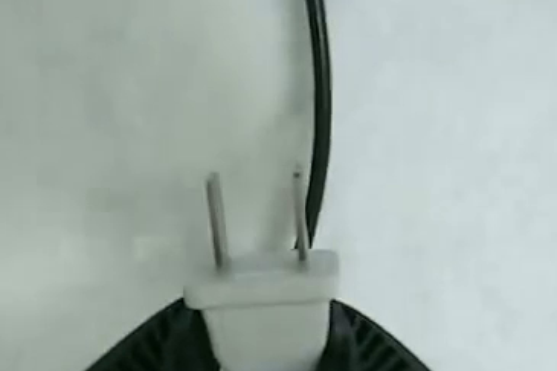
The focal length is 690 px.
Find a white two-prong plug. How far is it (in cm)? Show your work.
Position in the image: (266, 304)
Opposite edges: (202, 311), (326, 332)
Size in pixels = √((326 − 202)² + (332 − 311)²) = 126 px
Actual size ≈ 2.1 cm
Depth = focal length × actual size / size in pixels = 690 × 2.1 / 126 = 11.5 cm
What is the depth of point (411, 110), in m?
0.13
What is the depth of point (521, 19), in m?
0.13
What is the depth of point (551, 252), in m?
0.14
